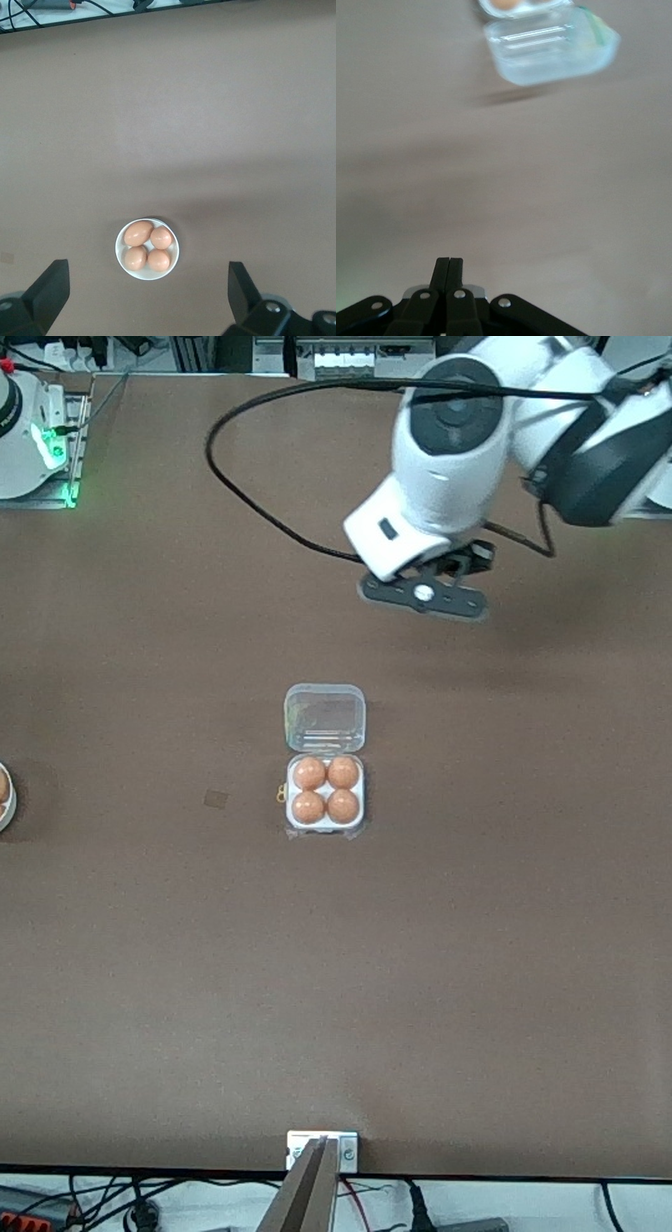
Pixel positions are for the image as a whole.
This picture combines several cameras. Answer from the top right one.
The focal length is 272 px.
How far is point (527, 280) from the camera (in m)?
0.450
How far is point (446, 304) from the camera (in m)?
0.113
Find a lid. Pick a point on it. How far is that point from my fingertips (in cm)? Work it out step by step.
Where the fingertips would meet: at (449, 273), depth ≈ 16.4 cm
Lid: at (549, 45), depth ≈ 32.2 cm
Ahead = object depth - fingertip depth = 32.2 - 16.4 = 15.8 cm
Right of the fingertips ≈ 10.8 cm
Down from the fingertips ≈ -21.2 cm
Straight-line distance = √(ahead² + right² + down²) = √(15.8² + 10.8² + (-21.2)²) = 28.6 cm
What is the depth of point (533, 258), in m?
0.435
